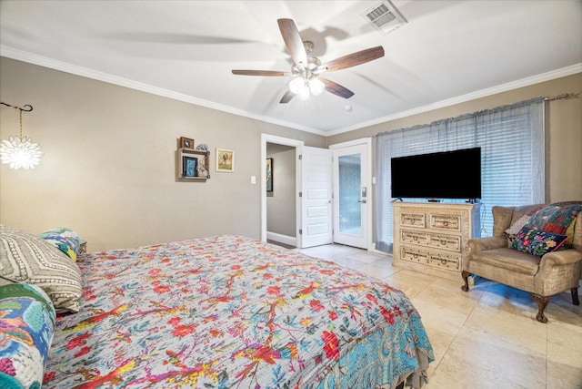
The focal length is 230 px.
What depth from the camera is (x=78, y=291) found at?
3.10 feet

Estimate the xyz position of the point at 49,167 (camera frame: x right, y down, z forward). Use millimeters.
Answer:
(-2458, -278, 2350)

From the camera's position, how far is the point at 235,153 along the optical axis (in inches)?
145

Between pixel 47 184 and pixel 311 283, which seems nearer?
pixel 311 283

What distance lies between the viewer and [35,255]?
37.4 inches

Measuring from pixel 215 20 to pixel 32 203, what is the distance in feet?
8.16

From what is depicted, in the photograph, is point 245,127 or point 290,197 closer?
point 245,127

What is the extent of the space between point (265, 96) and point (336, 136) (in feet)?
7.38

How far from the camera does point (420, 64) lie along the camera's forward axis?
2.43 metres

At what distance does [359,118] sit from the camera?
4180 millimetres

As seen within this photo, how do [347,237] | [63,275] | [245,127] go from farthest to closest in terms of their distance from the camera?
[347,237] > [245,127] > [63,275]

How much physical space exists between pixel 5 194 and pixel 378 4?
11.9 ft

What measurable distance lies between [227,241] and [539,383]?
2295mm

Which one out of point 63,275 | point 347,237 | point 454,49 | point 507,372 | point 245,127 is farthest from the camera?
point 347,237

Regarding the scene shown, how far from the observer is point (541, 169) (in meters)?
2.63

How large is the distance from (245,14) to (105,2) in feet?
3.27

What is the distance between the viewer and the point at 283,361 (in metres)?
0.67

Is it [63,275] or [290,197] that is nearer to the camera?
[63,275]

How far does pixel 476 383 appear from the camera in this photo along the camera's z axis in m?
1.37

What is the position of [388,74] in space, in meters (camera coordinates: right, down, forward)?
(1.11, -1.36, 2.62)

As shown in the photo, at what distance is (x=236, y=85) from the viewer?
9.44 feet

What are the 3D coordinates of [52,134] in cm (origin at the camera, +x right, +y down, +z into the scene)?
(-245, -62, 237)

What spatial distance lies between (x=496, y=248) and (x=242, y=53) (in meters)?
3.38
